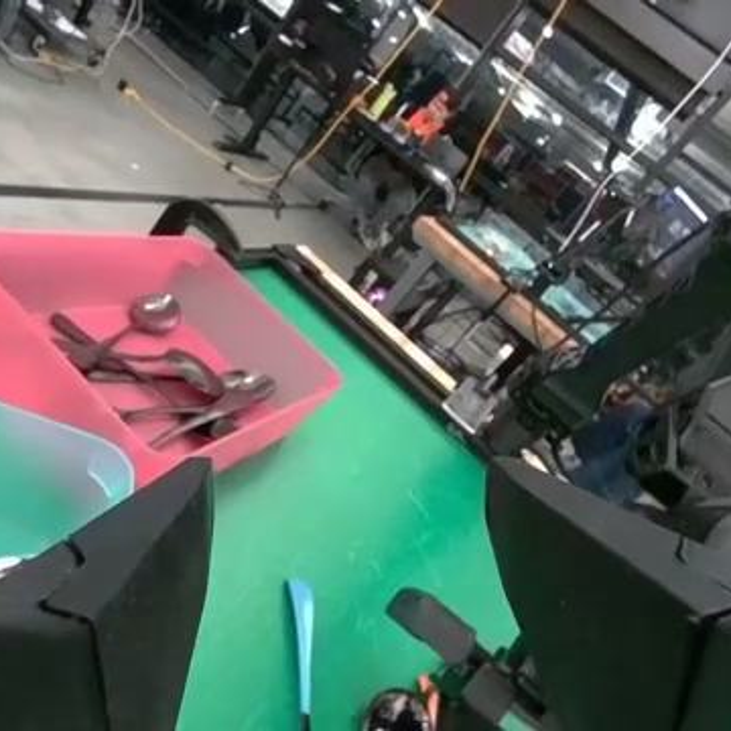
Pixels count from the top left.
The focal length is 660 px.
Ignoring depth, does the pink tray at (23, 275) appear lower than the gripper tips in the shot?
No.

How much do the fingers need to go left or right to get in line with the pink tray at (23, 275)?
To line the gripper up with the pink tray at (23, 275), it needs to move 18.3 cm left.

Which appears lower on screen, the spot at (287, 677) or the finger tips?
In the photo, the spot at (287, 677) appears lower than the finger tips.

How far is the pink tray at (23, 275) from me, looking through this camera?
The estimated depth of the pink tray at (23, 275) from the camera is 42.2 cm.

